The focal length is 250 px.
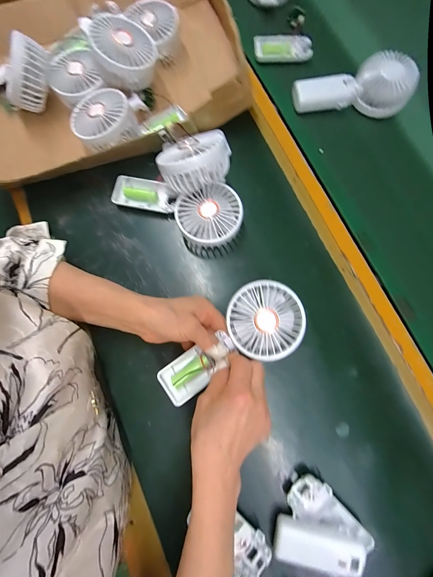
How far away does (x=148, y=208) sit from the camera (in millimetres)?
355

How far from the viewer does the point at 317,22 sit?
1.472ft

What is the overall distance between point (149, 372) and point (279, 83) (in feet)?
1.730

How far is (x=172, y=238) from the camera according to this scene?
35.9 cm

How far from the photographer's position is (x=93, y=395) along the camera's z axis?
0.834 ft

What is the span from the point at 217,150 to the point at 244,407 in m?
0.274

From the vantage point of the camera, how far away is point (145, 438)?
1.018 ft

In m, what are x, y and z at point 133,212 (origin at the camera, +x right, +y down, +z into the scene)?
(-0.125, -0.115, 0.373)

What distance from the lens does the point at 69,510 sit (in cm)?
18.2

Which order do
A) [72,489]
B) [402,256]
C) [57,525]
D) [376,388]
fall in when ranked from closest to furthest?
[57,525] < [72,489] < [376,388] < [402,256]

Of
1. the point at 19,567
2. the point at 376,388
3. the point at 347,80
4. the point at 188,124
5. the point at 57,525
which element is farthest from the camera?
the point at 347,80

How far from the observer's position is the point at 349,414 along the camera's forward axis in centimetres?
31.0

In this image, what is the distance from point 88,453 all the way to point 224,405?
13.0cm

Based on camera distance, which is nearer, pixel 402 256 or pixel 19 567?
pixel 19 567

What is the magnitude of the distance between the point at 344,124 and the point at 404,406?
444 millimetres

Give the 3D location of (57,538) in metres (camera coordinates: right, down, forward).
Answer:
(-0.107, 0.169, 0.167)

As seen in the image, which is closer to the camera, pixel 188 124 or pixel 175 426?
pixel 175 426

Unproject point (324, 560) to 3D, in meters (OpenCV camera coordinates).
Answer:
(0.115, 0.292, 0.265)

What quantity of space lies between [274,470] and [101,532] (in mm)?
191

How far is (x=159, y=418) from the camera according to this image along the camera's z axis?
0.316 m

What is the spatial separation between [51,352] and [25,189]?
29.3 centimetres

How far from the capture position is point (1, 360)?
19.3 cm

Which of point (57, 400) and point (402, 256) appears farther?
point (402, 256)
